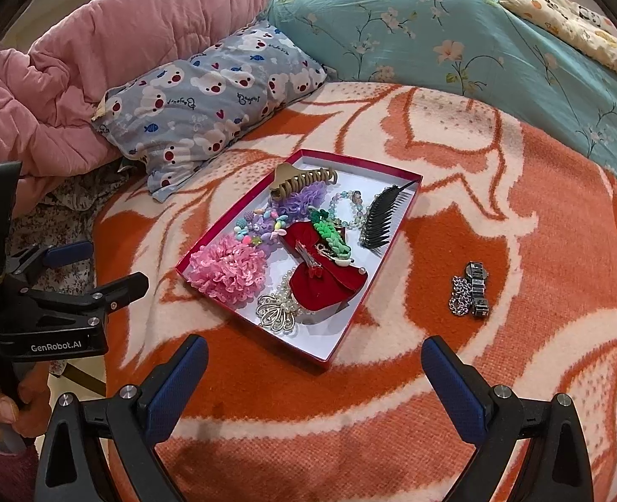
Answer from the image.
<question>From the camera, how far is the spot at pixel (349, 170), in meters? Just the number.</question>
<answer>0.40</answer>
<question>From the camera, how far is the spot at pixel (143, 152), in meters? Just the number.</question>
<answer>0.43</answer>
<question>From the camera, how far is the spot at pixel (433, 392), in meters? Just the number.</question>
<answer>0.19</answer>
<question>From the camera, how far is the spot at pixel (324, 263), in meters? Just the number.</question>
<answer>0.26</answer>
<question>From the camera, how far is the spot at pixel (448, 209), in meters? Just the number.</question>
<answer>0.33</answer>
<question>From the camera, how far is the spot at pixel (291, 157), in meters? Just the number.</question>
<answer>0.41</answer>
